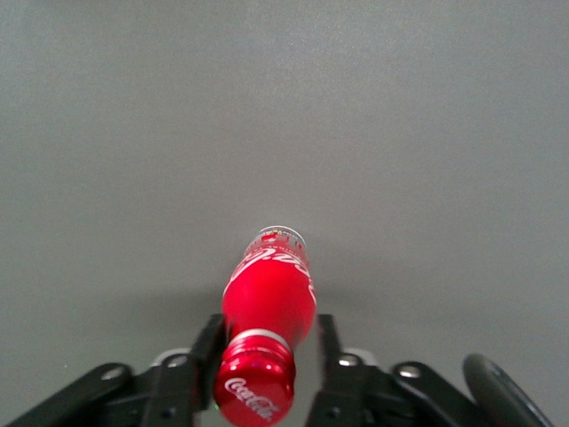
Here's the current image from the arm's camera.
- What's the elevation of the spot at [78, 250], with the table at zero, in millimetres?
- It's 0 mm up.
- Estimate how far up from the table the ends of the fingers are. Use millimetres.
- The tips are 140 mm up.
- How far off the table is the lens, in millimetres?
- It's 287 mm up.
